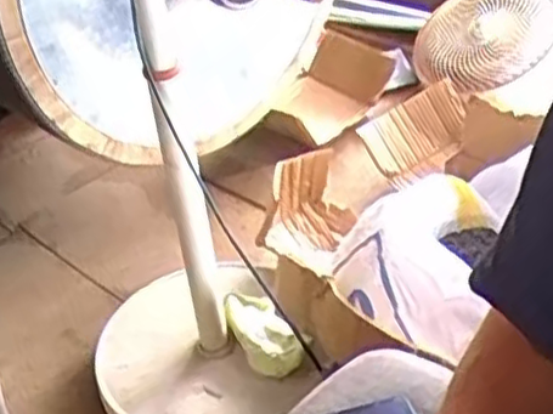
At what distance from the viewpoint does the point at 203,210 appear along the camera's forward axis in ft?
3.447

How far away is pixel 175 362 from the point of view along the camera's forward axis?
3.657 feet

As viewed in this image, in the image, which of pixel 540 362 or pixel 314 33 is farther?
pixel 314 33

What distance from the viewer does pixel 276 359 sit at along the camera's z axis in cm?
107.6

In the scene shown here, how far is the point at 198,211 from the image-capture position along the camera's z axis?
1056 mm

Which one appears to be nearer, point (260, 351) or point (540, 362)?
point (540, 362)

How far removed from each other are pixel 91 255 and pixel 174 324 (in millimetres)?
239

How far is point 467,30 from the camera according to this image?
5.131 ft

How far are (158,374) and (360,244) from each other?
328mm

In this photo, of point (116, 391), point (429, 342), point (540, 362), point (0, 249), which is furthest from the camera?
point (0, 249)

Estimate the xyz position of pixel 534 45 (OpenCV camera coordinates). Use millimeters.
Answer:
(461, -290, 1544)

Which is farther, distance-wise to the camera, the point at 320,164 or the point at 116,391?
the point at 320,164

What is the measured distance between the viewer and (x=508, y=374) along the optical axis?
438 mm

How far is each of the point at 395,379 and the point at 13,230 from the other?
0.871m

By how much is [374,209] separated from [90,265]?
0.471 metres

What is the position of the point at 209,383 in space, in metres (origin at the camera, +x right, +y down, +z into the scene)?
(-0.085, 0.225, 1.072)

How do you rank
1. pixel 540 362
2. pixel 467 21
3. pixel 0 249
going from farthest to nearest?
1. pixel 467 21
2. pixel 0 249
3. pixel 540 362

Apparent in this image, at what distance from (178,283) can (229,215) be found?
152 millimetres

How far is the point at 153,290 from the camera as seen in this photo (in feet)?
4.045

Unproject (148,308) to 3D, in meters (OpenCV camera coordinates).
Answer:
(-0.184, 0.147, 1.205)

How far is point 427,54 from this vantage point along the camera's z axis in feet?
5.258

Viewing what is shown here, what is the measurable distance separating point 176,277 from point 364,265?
11.33 inches

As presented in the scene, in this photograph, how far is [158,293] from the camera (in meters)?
1.229
